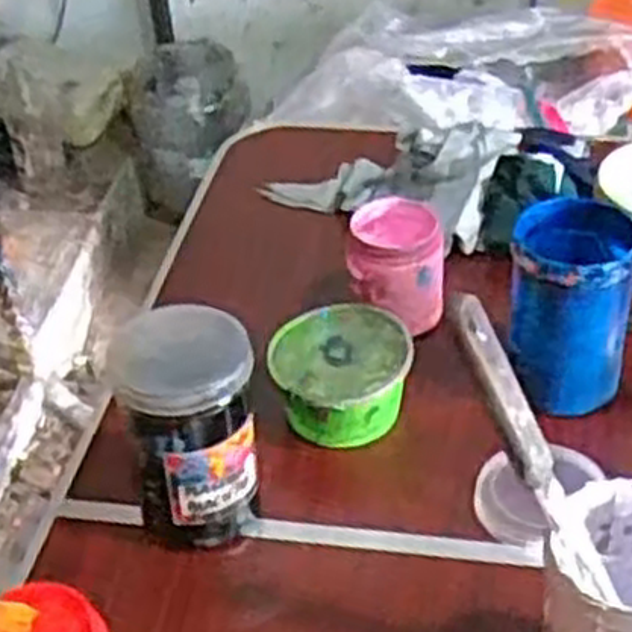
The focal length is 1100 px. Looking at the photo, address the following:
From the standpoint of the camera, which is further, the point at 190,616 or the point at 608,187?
the point at 608,187

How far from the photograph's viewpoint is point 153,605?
2.557ft

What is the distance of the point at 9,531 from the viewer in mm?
1683

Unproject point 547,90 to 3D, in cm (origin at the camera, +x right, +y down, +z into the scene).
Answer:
(37.0, -35.9, 176.2)

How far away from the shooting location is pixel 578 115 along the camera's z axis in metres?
1.62

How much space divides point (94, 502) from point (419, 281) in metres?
0.33

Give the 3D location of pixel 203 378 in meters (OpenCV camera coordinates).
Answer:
(-0.073, 0.041, 0.719)

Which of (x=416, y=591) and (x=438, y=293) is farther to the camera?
(x=438, y=293)

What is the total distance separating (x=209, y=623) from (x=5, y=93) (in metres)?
1.52

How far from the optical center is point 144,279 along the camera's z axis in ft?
7.70

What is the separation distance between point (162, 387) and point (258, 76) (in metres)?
1.46

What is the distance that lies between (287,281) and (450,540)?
0.48 metres

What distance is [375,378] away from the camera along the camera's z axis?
0.84 m

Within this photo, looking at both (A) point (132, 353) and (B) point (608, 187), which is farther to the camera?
(B) point (608, 187)

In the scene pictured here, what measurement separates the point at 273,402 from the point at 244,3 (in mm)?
1533

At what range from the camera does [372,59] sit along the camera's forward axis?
62.45 inches

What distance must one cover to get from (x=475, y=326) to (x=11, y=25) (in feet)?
6.56

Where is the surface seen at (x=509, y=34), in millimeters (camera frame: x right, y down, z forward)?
(312, -451, 1778)

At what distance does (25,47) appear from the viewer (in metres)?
2.30

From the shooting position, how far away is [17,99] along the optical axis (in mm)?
2077

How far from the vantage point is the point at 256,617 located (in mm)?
756
